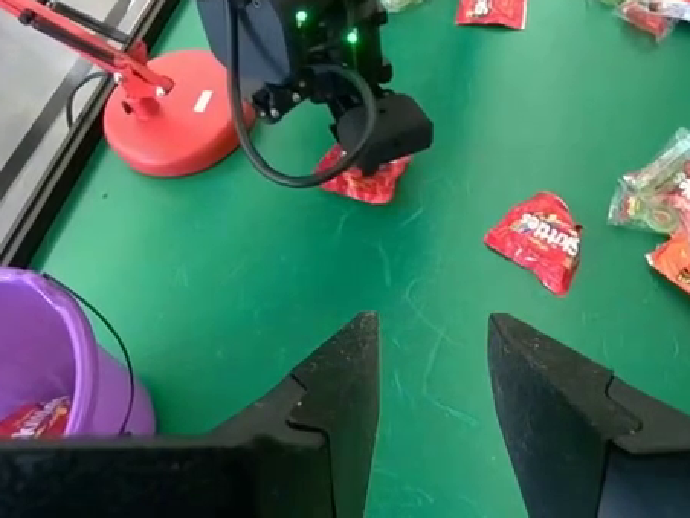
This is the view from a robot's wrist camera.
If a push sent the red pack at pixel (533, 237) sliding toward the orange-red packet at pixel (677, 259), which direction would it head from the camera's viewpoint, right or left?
right
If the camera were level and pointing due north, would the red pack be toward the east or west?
east
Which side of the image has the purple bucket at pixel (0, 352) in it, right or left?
left
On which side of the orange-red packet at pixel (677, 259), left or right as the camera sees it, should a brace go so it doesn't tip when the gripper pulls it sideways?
left
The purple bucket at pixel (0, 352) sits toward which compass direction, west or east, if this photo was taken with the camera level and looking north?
west
